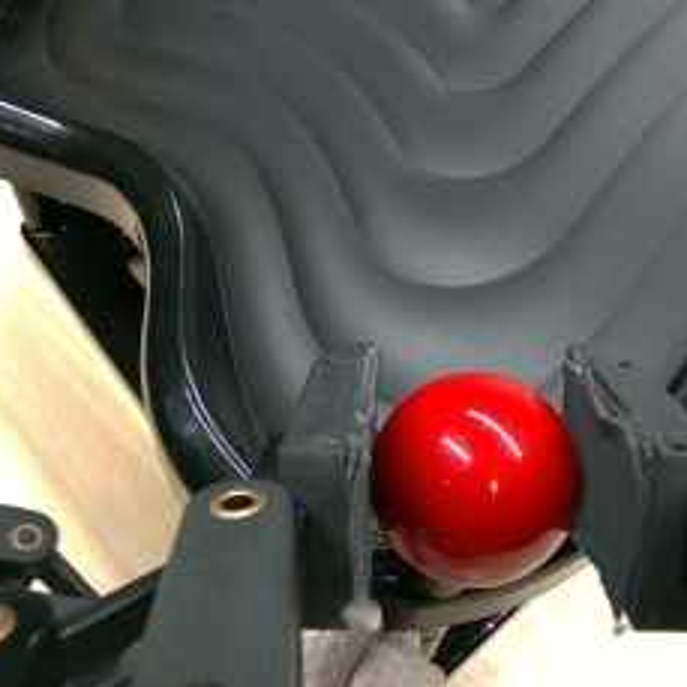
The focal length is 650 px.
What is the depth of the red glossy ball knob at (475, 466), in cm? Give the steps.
Actual size ~ 3.0 cm
Endpoints: (468, 372), (485, 587)
Size in the image = sqrt((485 - 468)**2 + (587 - 372)**2) = 216 px
Depth = focal length * actual size / size in the image = 650 * 3.0 / 216 = 9.0 cm
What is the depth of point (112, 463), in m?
0.240
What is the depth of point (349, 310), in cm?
15.7
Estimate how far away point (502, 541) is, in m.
0.086
